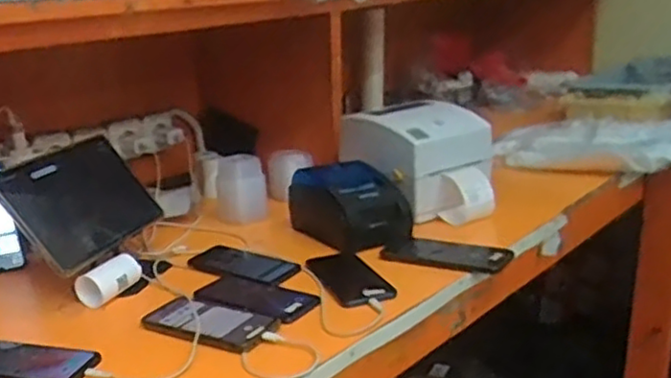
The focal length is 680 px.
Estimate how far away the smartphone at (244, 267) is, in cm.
100.1
